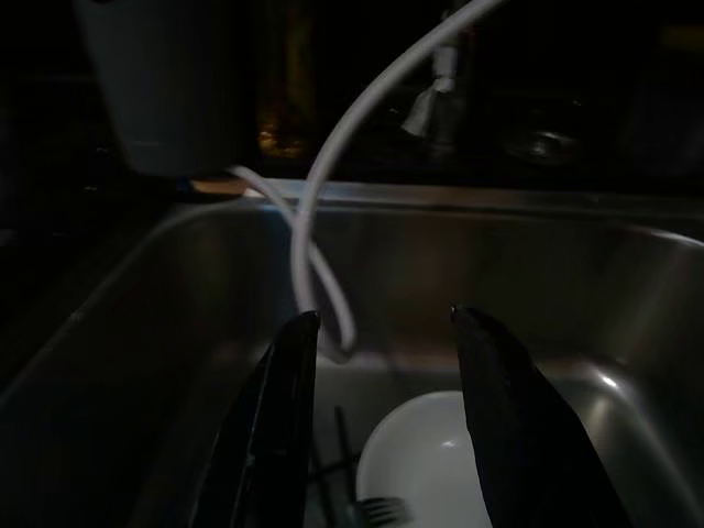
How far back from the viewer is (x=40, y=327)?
258 mm

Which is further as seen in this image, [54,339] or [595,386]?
[595,386]

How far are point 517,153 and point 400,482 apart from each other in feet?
1.04

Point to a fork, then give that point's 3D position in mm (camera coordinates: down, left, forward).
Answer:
(374,508), at (206, -18, 358)

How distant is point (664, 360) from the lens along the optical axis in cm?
40.1

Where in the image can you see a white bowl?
(424, 463)

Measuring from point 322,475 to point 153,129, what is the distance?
330 millimetres

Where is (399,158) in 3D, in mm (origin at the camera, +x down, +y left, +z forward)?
(-93, -46, 435)

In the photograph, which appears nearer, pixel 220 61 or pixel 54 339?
pixel 54 339

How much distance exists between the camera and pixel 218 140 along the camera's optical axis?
15.50 inches

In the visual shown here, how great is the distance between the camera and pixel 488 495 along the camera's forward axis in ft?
0.26

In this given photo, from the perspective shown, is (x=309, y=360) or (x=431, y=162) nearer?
(x=309, y=360)

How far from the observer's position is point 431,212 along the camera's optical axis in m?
0.40

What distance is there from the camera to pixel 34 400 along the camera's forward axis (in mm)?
243

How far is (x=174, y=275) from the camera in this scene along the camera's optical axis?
1.257 ft

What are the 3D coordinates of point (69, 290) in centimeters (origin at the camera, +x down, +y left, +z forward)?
(2.4, 18.1, 28.4)

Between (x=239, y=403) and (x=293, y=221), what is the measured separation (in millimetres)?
340

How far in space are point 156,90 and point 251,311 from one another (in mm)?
217

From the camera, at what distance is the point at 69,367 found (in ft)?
0.89
